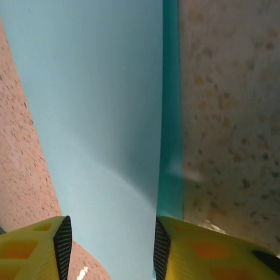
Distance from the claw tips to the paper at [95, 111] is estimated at 51 millimetres.
